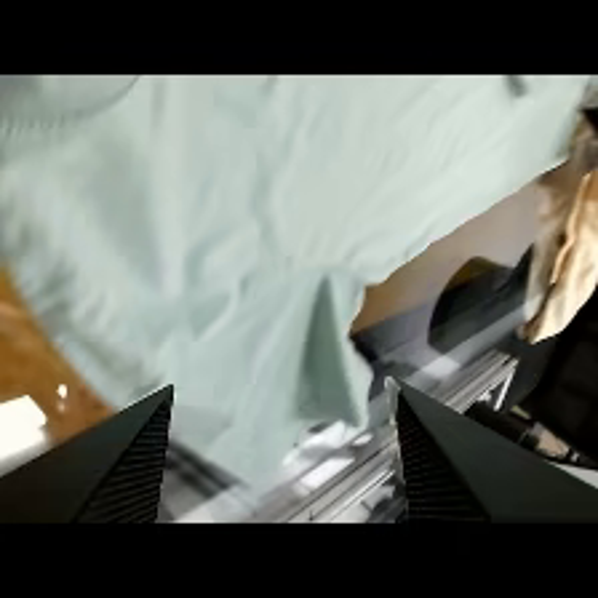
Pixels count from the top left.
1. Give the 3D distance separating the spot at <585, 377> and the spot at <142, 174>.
167.3 cm
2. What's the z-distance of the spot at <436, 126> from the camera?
48.6 cm
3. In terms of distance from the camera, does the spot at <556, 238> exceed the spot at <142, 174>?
Yes
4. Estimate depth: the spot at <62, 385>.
30.5 cm
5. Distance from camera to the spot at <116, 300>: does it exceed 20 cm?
Yes
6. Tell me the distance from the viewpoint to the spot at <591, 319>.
167.7 cm
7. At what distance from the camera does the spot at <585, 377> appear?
169.4 cm
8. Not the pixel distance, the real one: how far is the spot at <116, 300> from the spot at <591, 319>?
163.7 cm
